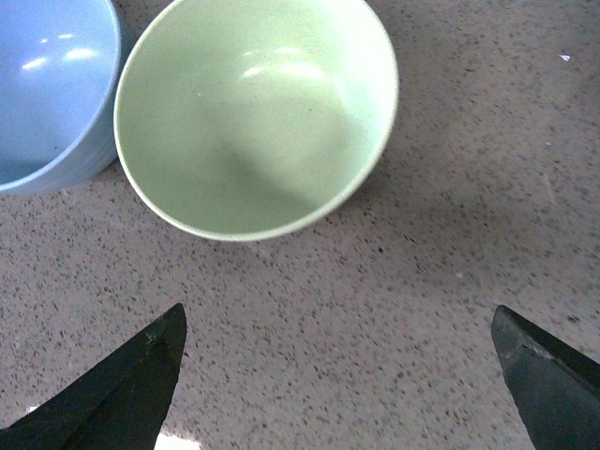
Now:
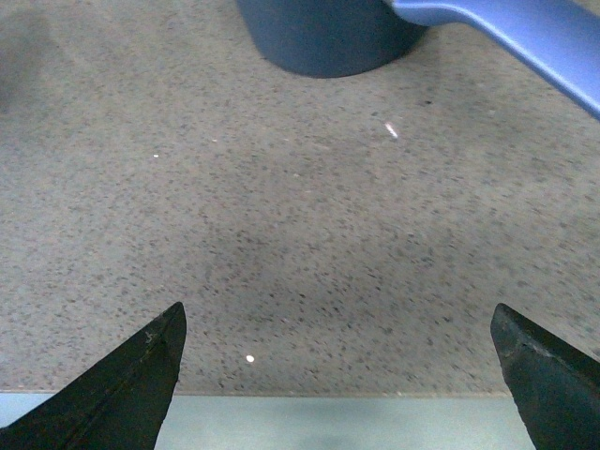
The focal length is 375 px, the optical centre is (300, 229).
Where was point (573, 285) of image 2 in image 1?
out of view
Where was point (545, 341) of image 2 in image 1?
on the gripper
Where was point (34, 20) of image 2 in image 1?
out of view
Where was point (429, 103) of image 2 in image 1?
out of view
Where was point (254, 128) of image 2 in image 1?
out of view
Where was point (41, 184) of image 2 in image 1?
[261, 314]
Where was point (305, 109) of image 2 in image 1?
out of view
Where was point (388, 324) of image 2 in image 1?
out of view
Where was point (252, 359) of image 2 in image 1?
out of view
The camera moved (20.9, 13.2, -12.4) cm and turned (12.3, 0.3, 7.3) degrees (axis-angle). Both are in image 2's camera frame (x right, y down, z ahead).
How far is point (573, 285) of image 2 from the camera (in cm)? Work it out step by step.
Match in image 1: out of view, so can't triangulate
Depth by eye ≈ 20.0 cm
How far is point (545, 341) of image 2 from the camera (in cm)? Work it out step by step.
Match in image 1: it moves with the camera, so can't triangulate
Depth by eye ≈ 8.3 cm
